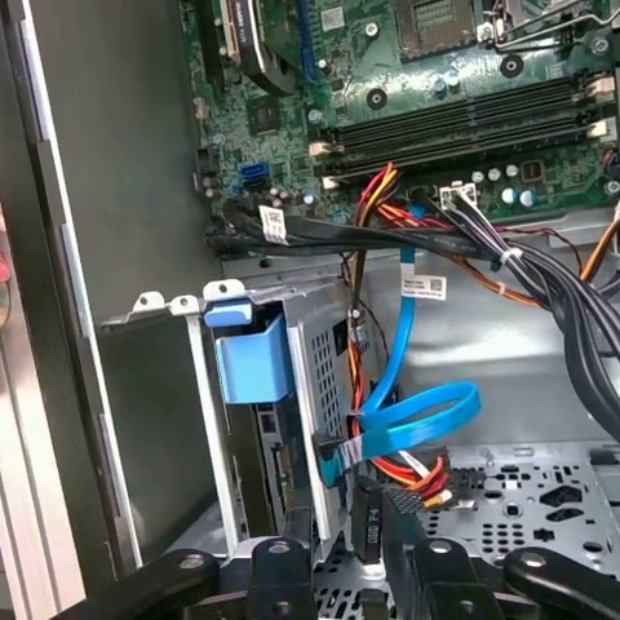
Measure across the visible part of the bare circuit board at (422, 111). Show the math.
Real size: about 24.3 cm
Opposite edges: (195, 111), (616, 111)
Size in pixels = 616 - 195 = 421 px
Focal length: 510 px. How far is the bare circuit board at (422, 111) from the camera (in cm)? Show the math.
Depth = focal length * real size / size in pixels = 510 * 24.3 / 421 = 29.4 cm
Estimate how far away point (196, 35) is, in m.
0.329
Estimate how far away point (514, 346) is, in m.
0.314
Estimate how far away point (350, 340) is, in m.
0.270
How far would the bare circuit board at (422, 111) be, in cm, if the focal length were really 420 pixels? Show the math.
Depth = focal length * real size / size in pixels = 420 * 24.3 / 421 = 24.2 cm
